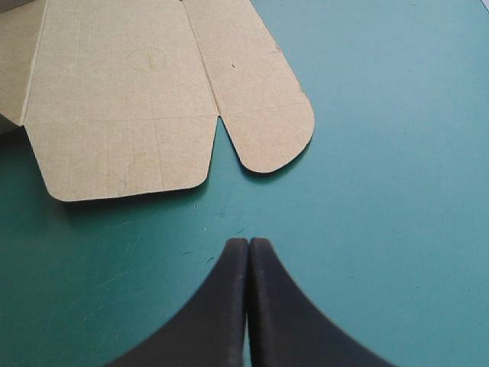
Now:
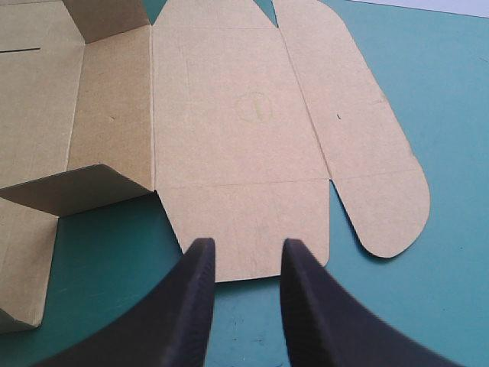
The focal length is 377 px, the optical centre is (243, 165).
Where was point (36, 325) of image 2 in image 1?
out of view
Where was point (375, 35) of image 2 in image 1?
out of view
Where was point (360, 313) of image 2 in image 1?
on the gripper
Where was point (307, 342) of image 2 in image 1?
on the gripper
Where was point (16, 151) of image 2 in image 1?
out of view
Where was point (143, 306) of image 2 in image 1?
on the gripper
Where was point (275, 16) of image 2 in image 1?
out of view
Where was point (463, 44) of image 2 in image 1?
out of view
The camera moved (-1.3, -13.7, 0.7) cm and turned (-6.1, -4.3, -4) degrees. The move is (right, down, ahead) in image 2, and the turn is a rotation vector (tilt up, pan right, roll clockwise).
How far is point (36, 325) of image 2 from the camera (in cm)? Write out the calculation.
Same point in image 1: out of view, so can't triangulate
Depth: about 31.3 cm
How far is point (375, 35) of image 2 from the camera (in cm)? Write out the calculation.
Same point in image 1: out of view, so can't triangulate
Depth: about 55.4 cm
